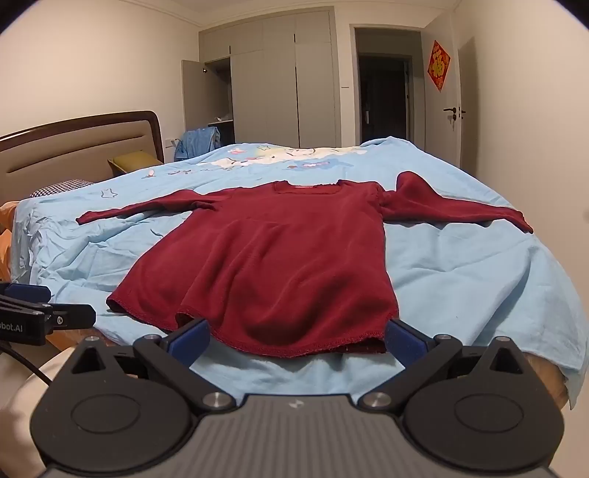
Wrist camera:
Prompt: Could you figure out which of pixel (x=234, y=294) and pixel (x=385, y=29) is farther away?
Response: pixel (x=385, y=29)

Prompt: what's the real distance pixel (x=342, y=114) to pixel (x=230, y=27)
Use m. No need to be exact. Leave out the unit.
Response: 2.0

Prompt: Measure the straight-line distance from pixel (x=385, y=29) to pixel (x=375, y=185). Use m. No need to be exact. Leave out the unit.
Response: 3.2

Prompt: Range to pixel (x=375, y=185) in m? No need to be exact. Leave out the unit.
Response: 0.5

Prompt: Where along the depth axis is pixel (x=462, y=152), counting from the camera in m? No need to be exact. Leave out the unit.
Response: 2.5

Prompt: Estimate depth: pixel (x=230, y=27). Use m. No need to be exact. Leave out the unit.
Response: 2.6

Prompt: Next, the distance between pixel (x=261, y=75) and pixel (x=234, y=294). Use m. No need to be exact. Leave out the unit.
Response: 3.4

